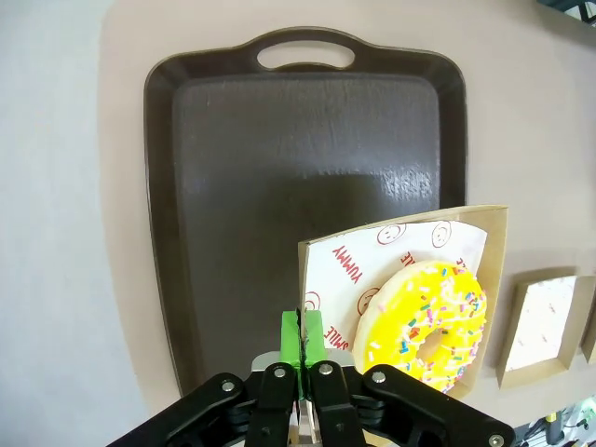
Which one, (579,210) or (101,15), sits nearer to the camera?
(101,15)

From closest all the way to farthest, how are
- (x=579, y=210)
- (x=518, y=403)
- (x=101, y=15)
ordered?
(x=101, y=15) < (x=579, y=210) < (x=518, y=403)

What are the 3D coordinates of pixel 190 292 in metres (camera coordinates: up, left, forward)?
(-0.065, 0.108, 0.324)

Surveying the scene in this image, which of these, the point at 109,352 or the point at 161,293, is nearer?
the point at 161,293

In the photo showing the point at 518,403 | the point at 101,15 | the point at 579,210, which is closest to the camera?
the point at 101,15

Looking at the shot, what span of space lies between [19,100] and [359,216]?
1.386ft

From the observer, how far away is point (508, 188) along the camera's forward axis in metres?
0.306

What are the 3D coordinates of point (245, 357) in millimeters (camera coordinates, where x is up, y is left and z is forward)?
(-138, 55, 339)

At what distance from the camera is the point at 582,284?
0.328 meters

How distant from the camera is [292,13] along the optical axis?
27.4 centimetres

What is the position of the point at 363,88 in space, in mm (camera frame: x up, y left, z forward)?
(128, -61, 286)

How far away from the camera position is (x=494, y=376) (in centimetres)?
35.5

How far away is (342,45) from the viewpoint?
25.5cm

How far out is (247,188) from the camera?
304 millimetres

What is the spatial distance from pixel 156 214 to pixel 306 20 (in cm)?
23.0

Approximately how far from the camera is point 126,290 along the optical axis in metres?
0.329

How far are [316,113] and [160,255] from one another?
19.4 centimetres

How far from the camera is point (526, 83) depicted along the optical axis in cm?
28.3

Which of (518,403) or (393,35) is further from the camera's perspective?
(518,403)

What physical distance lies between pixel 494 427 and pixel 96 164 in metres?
0.371

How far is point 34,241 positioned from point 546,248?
610mm

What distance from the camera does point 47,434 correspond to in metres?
0.395

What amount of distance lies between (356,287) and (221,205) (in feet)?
0.612
